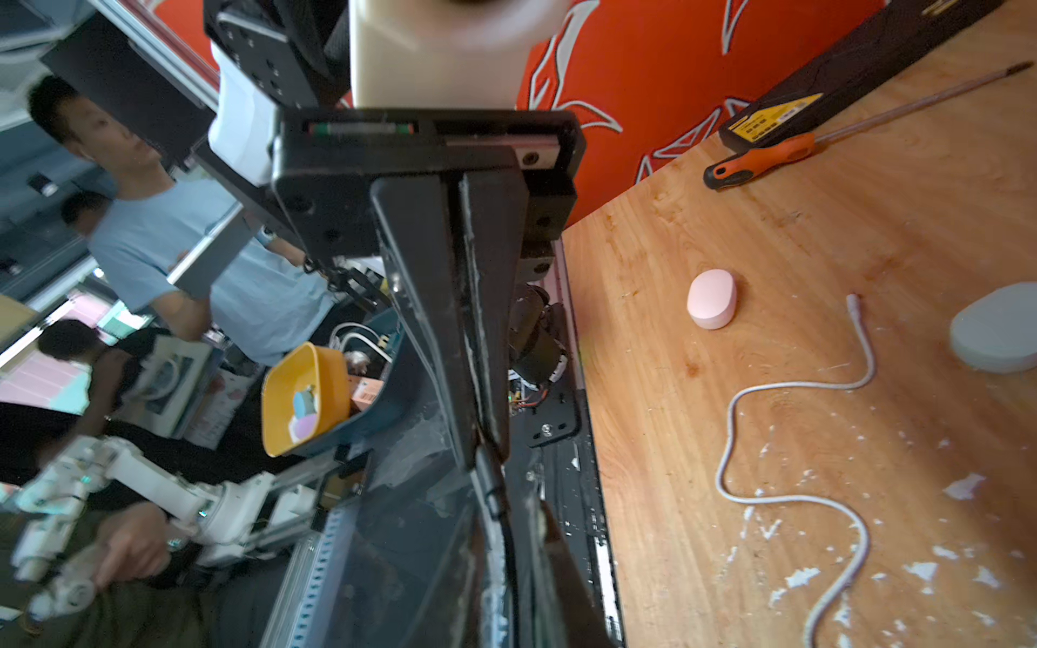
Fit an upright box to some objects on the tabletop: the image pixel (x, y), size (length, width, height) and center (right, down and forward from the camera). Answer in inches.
1. pink oval case: [711, 302]; [2.2, 1.6, 1.0]; [8.0, -0.8, 14.9] in

